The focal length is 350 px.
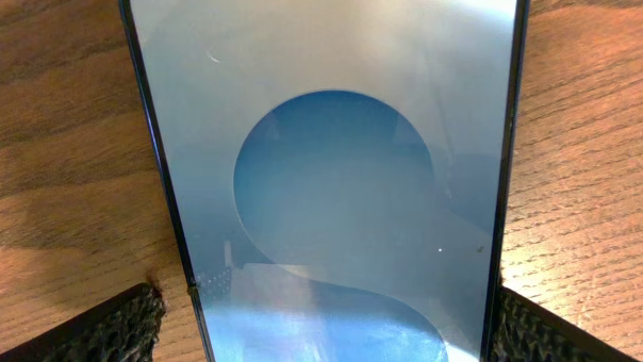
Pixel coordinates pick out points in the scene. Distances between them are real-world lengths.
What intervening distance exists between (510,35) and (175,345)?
11.9cm

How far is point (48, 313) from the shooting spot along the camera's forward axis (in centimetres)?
9.9

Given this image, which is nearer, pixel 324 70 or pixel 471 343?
pixel 324 70

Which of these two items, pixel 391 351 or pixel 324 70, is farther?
pixel 391 351

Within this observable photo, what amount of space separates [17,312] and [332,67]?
0.112 meters

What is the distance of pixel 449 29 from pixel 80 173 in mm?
91

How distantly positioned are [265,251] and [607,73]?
3.48 inches

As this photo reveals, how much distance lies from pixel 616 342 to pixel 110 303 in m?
0.136

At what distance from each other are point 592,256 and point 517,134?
4.1 centimetres

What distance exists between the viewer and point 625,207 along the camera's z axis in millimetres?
84

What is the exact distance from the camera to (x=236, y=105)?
0.077m

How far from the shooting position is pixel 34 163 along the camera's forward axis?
0.274ft

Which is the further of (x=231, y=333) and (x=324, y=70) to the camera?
(x=231, y=333)

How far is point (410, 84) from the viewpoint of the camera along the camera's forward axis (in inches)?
2.94

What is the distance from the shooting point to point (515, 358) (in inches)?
3.17

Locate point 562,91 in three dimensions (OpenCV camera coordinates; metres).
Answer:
(0.053, -0.020, 0.075)

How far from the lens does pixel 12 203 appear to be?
8.7 centimetres

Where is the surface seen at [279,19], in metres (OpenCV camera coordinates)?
(-0.009, -0.033, 0.071)

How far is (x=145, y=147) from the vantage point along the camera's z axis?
82mm

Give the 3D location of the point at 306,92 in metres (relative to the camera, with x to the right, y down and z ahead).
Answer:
(-0.003, -0.019, 0.076)

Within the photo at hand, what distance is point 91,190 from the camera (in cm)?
8.6
